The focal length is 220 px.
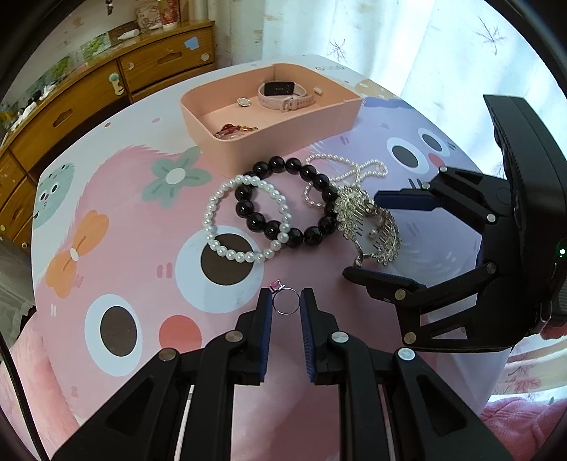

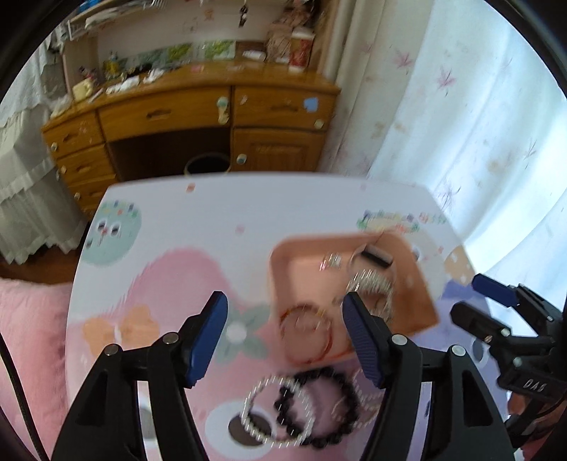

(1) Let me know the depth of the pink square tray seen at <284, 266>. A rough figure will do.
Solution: Roughly 0.25 metres.
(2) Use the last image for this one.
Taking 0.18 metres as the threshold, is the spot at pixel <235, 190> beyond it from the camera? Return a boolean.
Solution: True
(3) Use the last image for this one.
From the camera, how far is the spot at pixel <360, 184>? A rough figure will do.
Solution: Roughly 0.37 metres.
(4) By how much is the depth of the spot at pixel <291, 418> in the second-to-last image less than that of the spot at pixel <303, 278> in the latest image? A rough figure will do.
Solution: 0.13 metres.
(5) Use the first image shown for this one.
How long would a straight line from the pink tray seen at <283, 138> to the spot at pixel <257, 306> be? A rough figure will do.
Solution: Roughly 0.15 metres.
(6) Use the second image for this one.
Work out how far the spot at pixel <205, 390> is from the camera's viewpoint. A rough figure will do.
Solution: Roughly 0.16 metres.
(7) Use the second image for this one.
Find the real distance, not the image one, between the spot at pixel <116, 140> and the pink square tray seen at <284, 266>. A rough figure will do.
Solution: Roughly 0.84 metres.
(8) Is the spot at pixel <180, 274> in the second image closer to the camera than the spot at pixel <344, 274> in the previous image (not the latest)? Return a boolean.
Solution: False
